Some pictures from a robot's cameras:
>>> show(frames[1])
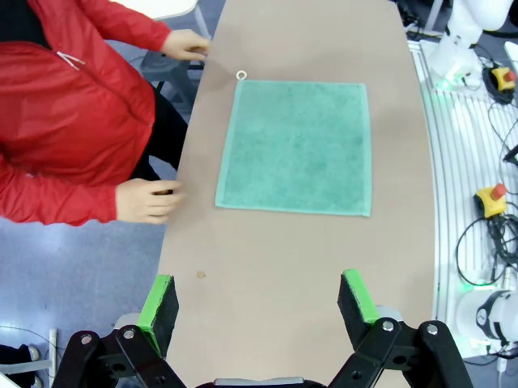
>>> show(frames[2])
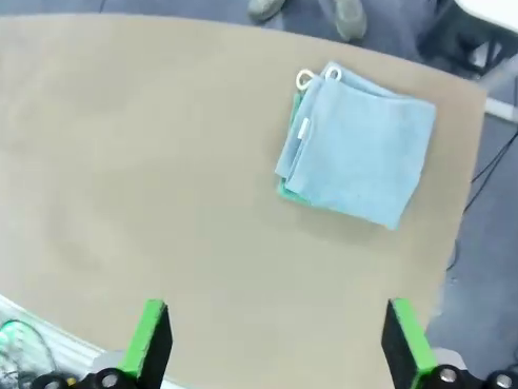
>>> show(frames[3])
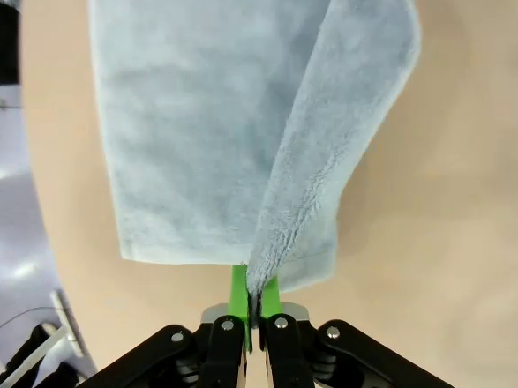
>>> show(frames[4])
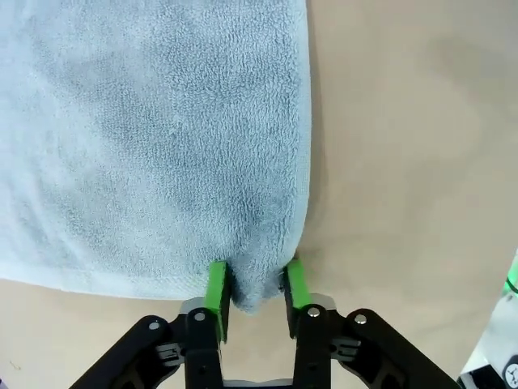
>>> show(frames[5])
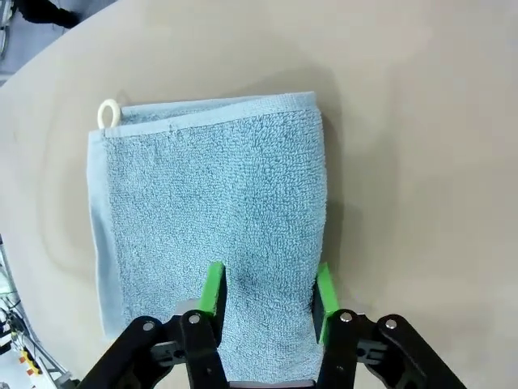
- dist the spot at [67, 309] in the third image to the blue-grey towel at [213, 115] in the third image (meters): 1.908
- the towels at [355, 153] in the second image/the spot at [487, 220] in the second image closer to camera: towels at [355, 153] in the second image
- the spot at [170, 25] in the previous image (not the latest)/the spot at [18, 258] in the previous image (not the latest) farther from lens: spot at [18, 258] in the previous image (not the latest)
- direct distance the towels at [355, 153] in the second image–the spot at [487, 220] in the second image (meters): 1.126
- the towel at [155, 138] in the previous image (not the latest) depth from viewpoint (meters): 0.134
